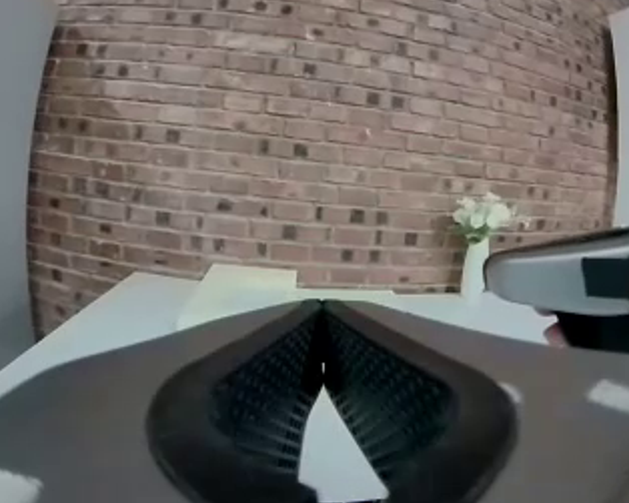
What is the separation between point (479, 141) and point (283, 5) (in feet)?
2.553

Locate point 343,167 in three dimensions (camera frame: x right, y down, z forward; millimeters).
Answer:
(84, -241, 847)

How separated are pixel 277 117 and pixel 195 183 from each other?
0.302 m

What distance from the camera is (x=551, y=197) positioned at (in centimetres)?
97.4

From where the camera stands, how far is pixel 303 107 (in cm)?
78.4

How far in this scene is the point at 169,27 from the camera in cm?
67.0

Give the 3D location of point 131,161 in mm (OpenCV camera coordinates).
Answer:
(-535, -232, 775)

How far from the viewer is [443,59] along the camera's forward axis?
0.783 m

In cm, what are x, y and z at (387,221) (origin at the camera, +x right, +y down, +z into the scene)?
(22.2, -8.6, 90.9)

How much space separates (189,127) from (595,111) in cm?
160.6

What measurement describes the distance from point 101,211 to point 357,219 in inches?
30.29

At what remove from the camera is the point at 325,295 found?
0.920 meters

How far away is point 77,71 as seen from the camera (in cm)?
67.4

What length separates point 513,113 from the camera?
0.862 metres

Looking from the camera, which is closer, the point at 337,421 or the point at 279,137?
the point at 337,421

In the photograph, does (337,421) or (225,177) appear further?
(225,177)

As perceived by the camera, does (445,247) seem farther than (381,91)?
Yes

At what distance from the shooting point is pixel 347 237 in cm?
90.7

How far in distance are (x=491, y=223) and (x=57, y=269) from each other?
133.8 centimetres

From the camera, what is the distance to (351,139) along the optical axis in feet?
2.709

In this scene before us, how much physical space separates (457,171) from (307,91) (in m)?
0.547
